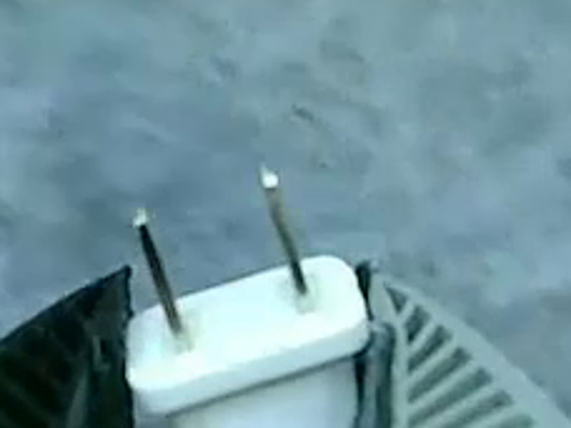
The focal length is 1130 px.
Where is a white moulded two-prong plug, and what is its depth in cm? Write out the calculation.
Location: (244, 364)
Endpoints: (129, 384), (356, 393)
Span in pixels = √((356 − 129)² + (393 − 384)²) = 227 px
Actual span ≈ 2.4 cm
Distance from the camera = focal length × actual span ÷ span in pixels = 1130 × 2.4 ÷ 227 = 11.9 cm
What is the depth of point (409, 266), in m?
0.14
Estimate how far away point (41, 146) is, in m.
0.15
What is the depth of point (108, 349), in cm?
11.4
